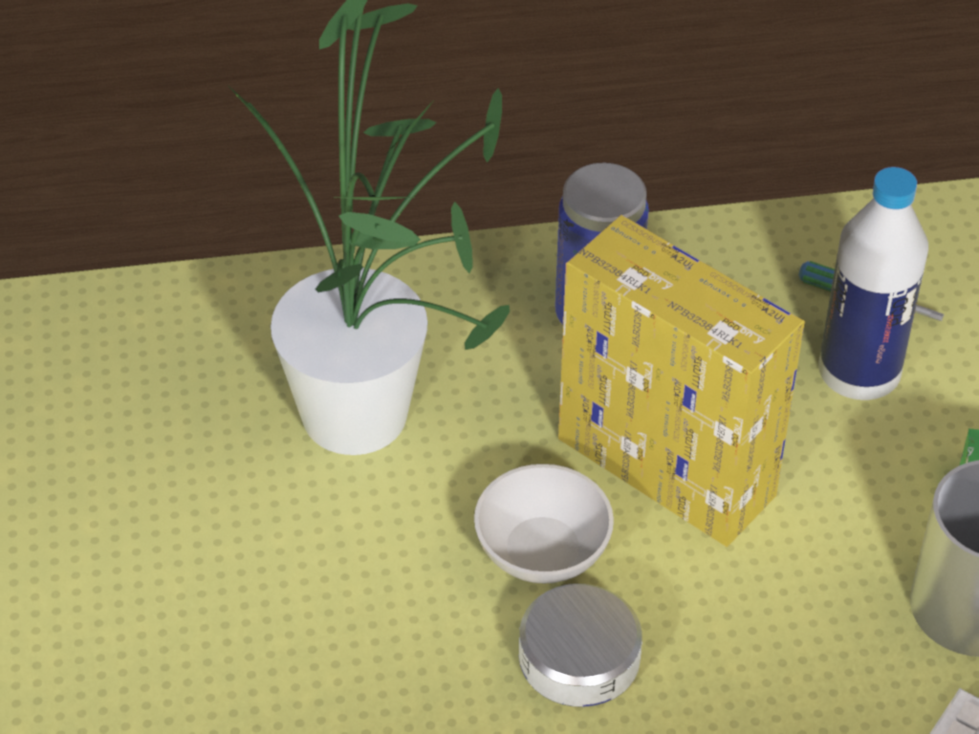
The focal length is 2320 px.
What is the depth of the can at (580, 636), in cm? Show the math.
True size ≈ 8.7 cm
Endpoints: (580, 584), (580, 706)
Apparent size = 706 − 584 = 122 px
Distance = focal length × true size ÷ apparent size = 2320 × 8.7 ÷ 122 = 165.4 cm
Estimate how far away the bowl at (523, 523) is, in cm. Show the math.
True size ≈ 9.9 cm
Endpoints: (475, 523), (612, 523)
Apparent size = 612 − 475 = 137 px
Distance = focal length × true size ÷ apparent size = 2320 × 9.9 ÷ 137 = 167.6 cm
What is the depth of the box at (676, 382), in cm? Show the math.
True size ≈ 18.4 cm
Endpoints: (564, 317), (784, 445)
Apparent size = √((784 − 564)² + (445 − 317)²) = 255 px
Distance = focal length × true size ÷ apparent size = 2320 × 18.4 ÷ 255 = 167.4 cm
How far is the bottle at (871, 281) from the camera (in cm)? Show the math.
True size ≈ 6.3 cm
Endpoints: (833, 274), (919, 291)
Apparent size = √((919 − 833)² + (291 − 274)²) = 88 px
Distance = focal length × true size ÷ apparent size = 2320 × 6.3 ÷ 88 = 166.1 cm
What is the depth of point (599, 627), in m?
1.61
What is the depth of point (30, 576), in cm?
167.4
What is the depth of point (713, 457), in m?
1.64
